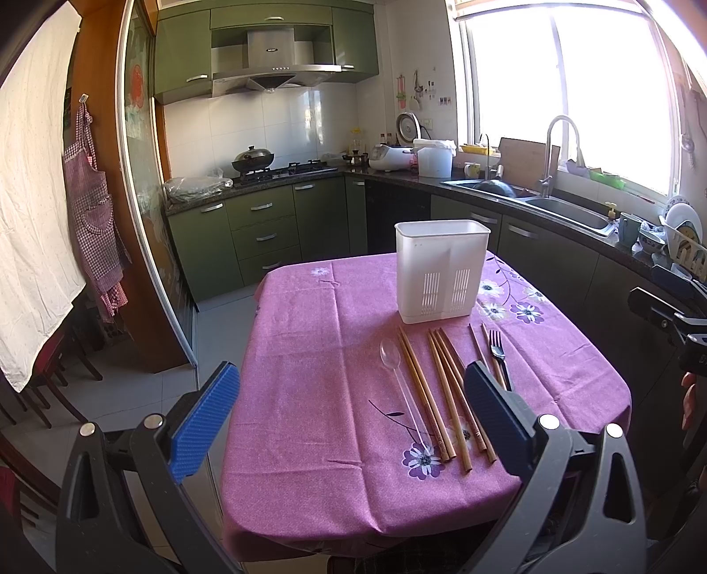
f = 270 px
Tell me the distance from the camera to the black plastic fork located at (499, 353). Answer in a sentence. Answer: Looking through the camera, the black plastic fork located at (499, 353) is about 355 mm away.
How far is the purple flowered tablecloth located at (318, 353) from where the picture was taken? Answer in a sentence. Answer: The camera is separated from the purple flowered tablecloth located at (318, 353) by 401 mm.
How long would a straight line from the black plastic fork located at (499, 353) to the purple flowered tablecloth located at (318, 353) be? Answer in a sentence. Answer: The black plastic fork located at (499, 353) and the purple flowered tablecloth located at (318, 353) are 274 mm apart.
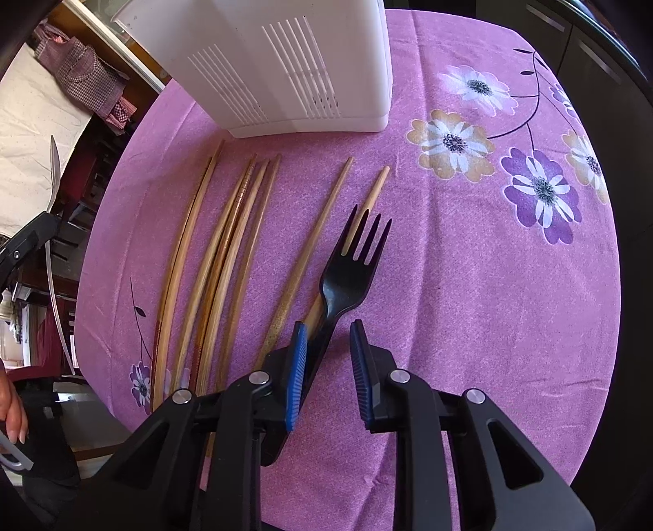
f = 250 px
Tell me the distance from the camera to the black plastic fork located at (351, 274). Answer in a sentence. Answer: Looking through the camera, the black plastic fork located at (351, 274) is about 132 mm away.
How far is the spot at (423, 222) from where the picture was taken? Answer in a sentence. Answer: The camera is separated from the spot at (423, 222) by 133 mm.
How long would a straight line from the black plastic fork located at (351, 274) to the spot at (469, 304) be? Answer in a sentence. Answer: The black plastic fork located at (351, 274) and the spot at (469, 304) are 67 mm apart.
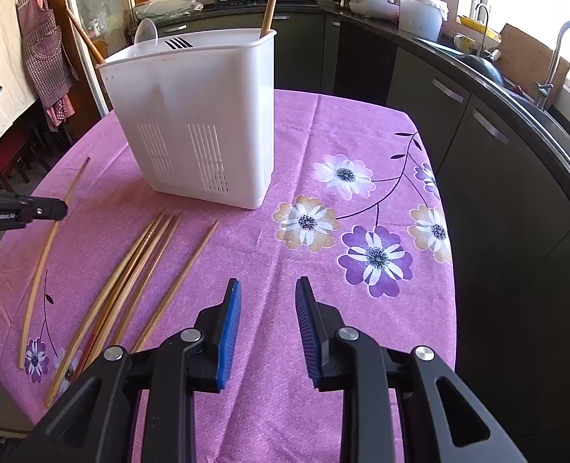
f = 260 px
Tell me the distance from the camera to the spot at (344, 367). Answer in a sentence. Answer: Looking through the camera, the spot at (344, 367) is about 70 mm away.
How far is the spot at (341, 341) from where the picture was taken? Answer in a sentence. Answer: The camera is separated from the spot at (341, 341) by 76 mm.
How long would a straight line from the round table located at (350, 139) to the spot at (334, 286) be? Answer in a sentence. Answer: The round table located at (350, 139) and the spot at (334, 286) are 215 mm apart.
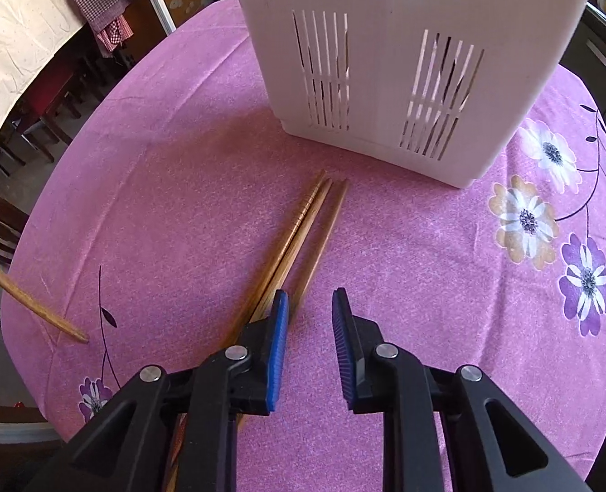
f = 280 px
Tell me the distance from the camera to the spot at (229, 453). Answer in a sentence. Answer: Looking through the camera, the spot at (229, 453) is about 49 mm away.
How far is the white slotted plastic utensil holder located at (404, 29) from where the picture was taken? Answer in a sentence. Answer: The camera is separated from the white slotted plastic utensil holder located at (404, 29) by 73 mm.
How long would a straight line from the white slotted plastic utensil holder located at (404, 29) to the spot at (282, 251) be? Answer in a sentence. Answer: The white slotted plastic utensil holder located at (404, 29) and the spot at (282, 251) are 120 mm apart.
